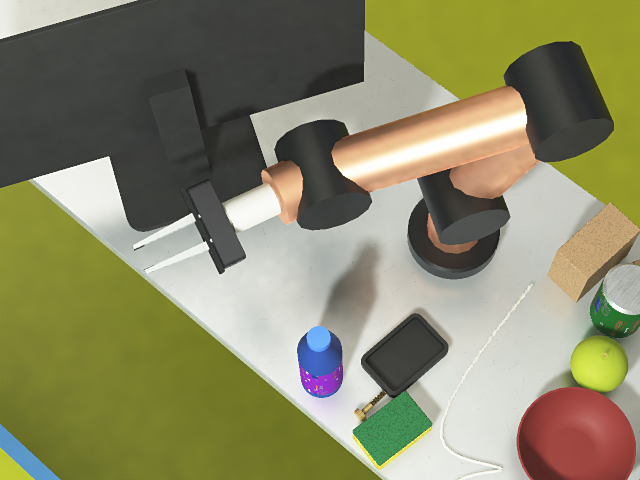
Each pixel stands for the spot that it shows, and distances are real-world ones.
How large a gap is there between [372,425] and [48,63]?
63.5 centimetres

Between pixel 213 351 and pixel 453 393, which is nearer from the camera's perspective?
pixel 453 393

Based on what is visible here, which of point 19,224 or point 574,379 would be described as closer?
point 574,379

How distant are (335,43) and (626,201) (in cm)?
113.8

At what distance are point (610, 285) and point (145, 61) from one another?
67.9 centimetres

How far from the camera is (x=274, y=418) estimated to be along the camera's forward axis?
2.482 meters

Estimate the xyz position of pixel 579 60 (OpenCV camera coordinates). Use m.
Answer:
(0.307, -0.213, 1.501)

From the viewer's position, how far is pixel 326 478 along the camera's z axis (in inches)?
95.87

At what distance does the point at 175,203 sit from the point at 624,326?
66.5 centimetres

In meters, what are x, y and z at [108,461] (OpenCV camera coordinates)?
(-0.410, 0.430, 2.458)

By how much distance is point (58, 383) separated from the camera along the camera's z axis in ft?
8.266

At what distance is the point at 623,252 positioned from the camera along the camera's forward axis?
177.3 centimetres

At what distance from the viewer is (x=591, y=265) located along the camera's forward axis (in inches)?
67.61

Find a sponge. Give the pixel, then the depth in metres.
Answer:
[392,430], 1.701 metres

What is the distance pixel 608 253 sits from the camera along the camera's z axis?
1723 millimetres

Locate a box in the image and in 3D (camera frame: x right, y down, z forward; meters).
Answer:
(593, 252), at (0.372, 0.017, 1.724)

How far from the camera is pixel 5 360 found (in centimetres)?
254.0

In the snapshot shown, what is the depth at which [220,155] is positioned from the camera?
1891 mm

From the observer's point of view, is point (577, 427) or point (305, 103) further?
point (305, 103)
